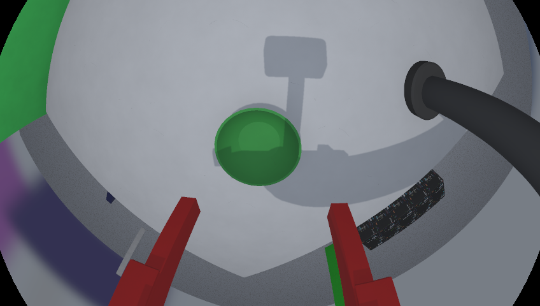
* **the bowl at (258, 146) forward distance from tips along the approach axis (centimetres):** 12.2
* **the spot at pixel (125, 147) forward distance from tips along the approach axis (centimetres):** 12.0
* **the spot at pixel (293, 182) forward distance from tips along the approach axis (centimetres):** 12.7
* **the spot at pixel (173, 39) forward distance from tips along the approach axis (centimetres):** 12.5
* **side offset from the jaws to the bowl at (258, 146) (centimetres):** left by 1.6
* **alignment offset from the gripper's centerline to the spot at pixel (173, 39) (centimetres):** left by 12.4 and up by 14.2
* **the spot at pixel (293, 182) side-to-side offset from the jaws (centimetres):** right by 3.6
